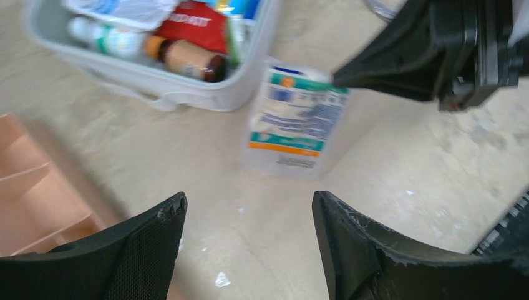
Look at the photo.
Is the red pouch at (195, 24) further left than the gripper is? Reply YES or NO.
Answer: YES
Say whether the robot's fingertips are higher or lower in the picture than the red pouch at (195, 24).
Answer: Lower.
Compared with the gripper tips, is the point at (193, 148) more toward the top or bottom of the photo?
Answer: Top.
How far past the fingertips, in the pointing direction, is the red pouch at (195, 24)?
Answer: Approx. 27.9 centimetres.
